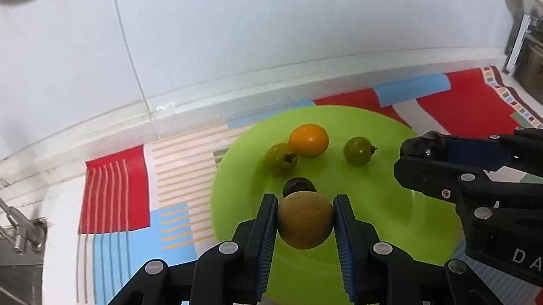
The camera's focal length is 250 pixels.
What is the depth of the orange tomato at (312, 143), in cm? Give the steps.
Actual span ≈ 3.5 cm
Endpoints: (296, 127), (322, 153)
Span in the image = √((322 - 296)² + (153 - 127)²) = 37 px
Depth = focal length · actual span / span in the image = 250 · 3.5 / 37 = 23.6 cm
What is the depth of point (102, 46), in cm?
17.1
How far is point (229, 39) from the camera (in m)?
0.23
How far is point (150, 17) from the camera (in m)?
0.18
